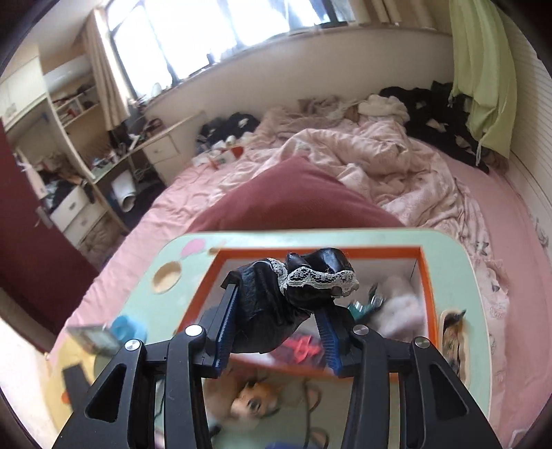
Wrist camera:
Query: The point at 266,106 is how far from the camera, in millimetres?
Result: 1204 millimetres
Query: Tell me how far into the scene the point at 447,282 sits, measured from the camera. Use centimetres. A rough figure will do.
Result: 20 centimetres
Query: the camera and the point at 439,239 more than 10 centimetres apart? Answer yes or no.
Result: Yes
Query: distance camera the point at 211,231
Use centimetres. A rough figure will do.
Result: 43 centimetres
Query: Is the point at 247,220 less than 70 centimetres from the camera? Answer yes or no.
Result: Yes
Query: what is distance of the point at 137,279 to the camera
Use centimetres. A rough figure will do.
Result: 68 centimetres
